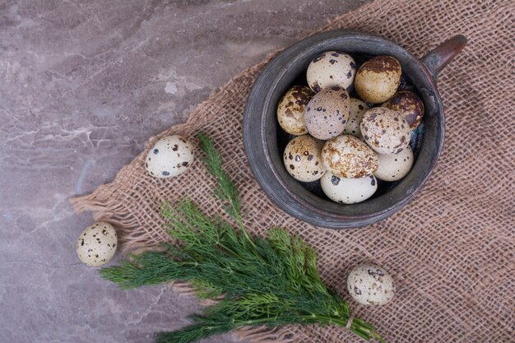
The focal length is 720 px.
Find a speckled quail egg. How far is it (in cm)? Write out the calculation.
Pixel: (349, 157)
Edges: (322, 149), (377, 165)
Apparent span = sqrt((377 - 322)^2 + (165 - 149)^2) = 57 px
Actual span ≈ 3.3 cm
Depth = focal length * actual span / apparent span = 720 * 3.3 / 57 = 41.7 cm
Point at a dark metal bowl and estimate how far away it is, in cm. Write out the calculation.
Pixel: (274, 137)
Edges: (256, 177), (465, 44)
Apparent span = sqrt((465 - 256)^2 + (177 - 44)^2) = 248 px
Actual span ≈ 14.8 cm
Depth = focal length * actual span / apparent span = 720 * 14.8 / 248 = 43.0 cm
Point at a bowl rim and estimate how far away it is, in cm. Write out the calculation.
Pixel: (262, 133)
Edges: (262, 187), (409, 53)
Apparent span = sqrt((409 - 262)^2 + (187 - 53)^2) = 199 px
Actual span ≈ 12.2 cm
Depth = focal length * actual span / apparent span = 720 * 12.2 / 199 = 44.1 cm
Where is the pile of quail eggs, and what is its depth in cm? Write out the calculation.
Pixel: (350, 125)
Edges: (331, 199), (366, 61)
Apparent span = sqrt((366 - 331)^2 + (199 - 61)^2) = 142 px
Actual span ≈ 8.5 cm
Depth = focal length * actual span / apparent span = 720 * 8.5 / 142 = 43.1 cm
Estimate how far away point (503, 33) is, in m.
0.49
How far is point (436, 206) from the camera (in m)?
0.50
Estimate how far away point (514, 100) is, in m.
0.49
